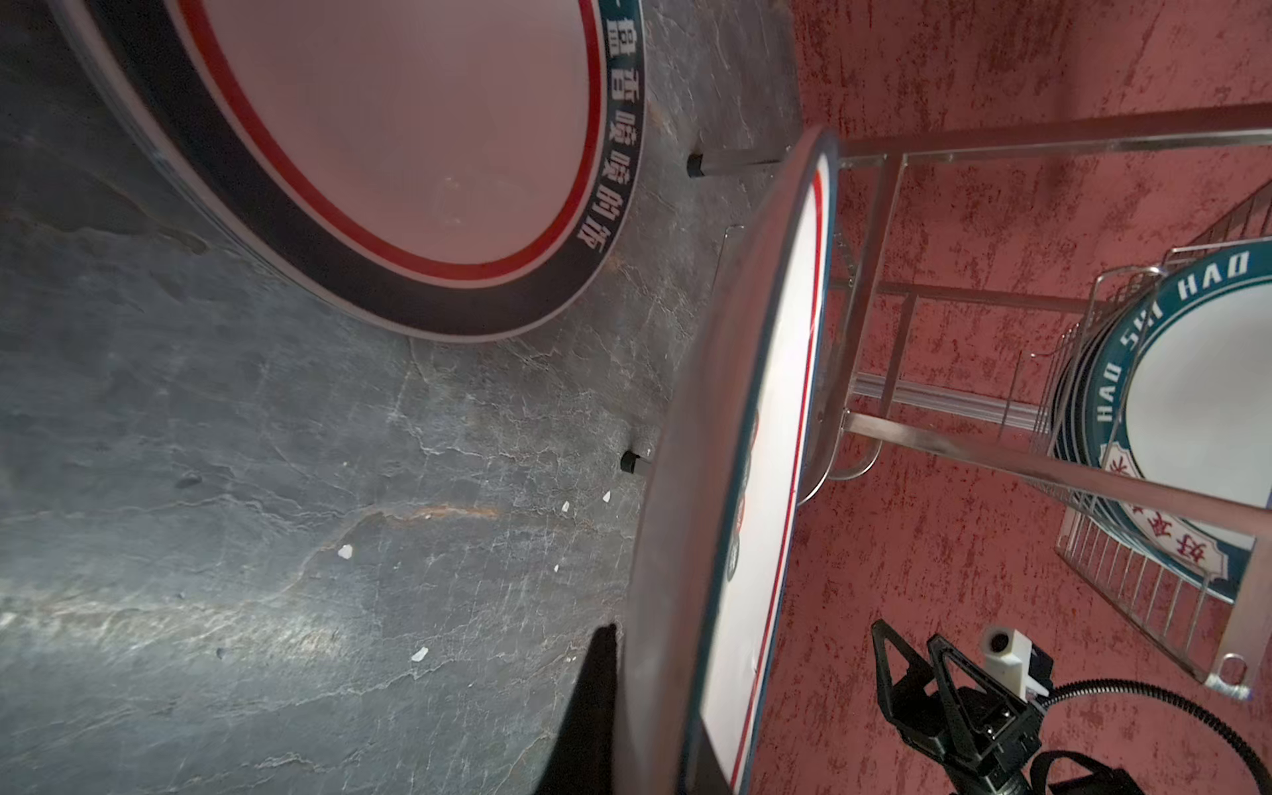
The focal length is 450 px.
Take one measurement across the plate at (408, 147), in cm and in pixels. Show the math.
Actual span: about 18.0 cm
Opposite edges: (163, 170), (636, 170)
Span in pixels = 636 - 163 = 473 px
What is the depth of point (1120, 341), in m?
0.24
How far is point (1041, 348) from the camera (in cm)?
69.5
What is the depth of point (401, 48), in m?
0.15
